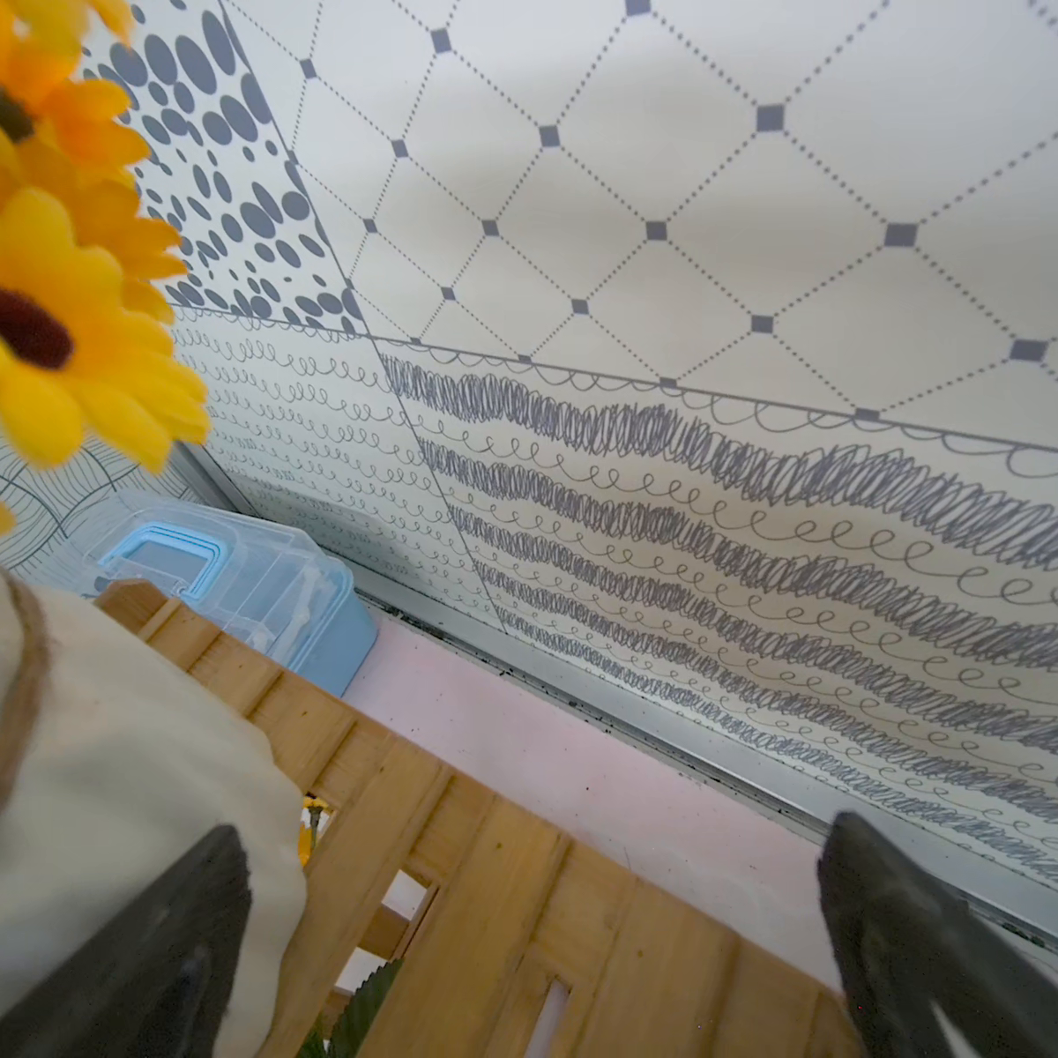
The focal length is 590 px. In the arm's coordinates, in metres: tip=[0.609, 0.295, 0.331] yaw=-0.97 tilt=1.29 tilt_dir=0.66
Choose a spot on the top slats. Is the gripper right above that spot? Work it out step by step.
Top slats: at (511, 871)
Going straight down, the gripper lands at: (558, 910)
Gap right in the image: about -0.010 m
Gap up in the image: about 0.007 m
Image right, in the arm's axes = (cos(yaw), sin(yaw)) = (cos(-0.97), sin(-0.97)) = (0.565, -0.825)
Image up, in the arm's axes = (-sin(yaw), cos(yaw)) = (0.825, 0.565)
Move = gap right * image right + gap up * image up = -0.010 * (0.565, -0.825) + 0.007 * (0.825, 0.565) = (0.000, 0.012) m
New position = tip + move = (0.609, 0.295) + (0.000, 0.012) = (0.609, 0.307) m
Length of the move = sqrt(0.000^2 + 0.012^2) = 0.012 m
Lined up (within 0.02 m)? 0.012 < 0.02, so yes
